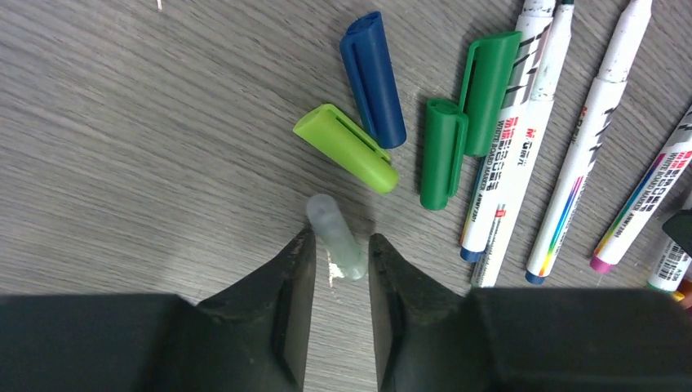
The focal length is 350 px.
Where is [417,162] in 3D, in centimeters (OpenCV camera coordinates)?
(2.8, -1.4, 13.8)

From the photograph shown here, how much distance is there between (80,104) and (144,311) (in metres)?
0.107

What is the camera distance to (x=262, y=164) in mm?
129

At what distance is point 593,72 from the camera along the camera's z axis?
12.7 centimetres

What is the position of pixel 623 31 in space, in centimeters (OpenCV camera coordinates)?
(9.1, -5.5, 11.5)

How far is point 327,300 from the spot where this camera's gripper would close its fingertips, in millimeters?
40

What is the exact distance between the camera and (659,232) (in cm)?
17.9

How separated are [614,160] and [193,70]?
170 millimetres

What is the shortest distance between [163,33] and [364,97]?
0.062 metres

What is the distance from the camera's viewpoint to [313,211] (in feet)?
0.467

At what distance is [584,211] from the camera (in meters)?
0.164

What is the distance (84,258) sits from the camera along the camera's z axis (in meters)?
0.140

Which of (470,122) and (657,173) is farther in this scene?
(657,173)

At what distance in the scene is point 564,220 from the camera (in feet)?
0.495

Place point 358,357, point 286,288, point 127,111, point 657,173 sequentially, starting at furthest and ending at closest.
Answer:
point 358,357
point 657,173
point 127,111
point 286,288

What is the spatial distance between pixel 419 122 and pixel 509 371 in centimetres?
10.7

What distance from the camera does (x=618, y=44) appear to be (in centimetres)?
11.7

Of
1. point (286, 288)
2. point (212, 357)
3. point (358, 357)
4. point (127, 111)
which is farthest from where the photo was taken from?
point (358, 357)

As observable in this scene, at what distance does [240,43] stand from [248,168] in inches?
1.68

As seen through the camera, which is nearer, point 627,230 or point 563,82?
point 563,82

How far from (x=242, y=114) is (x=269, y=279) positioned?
0.058 metres

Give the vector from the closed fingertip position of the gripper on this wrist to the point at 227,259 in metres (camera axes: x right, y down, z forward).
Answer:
(-0.048, 0.008, 0.001)

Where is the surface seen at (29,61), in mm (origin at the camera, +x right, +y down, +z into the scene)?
(-92, -40, 101)

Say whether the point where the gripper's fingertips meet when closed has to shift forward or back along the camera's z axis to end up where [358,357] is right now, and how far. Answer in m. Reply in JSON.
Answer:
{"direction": "forward", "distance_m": 0.052}

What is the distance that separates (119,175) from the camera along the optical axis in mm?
124

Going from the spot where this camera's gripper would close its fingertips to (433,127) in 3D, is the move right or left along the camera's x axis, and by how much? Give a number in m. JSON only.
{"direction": "right", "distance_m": 0.033}

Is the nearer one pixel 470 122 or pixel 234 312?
pixel 234 312
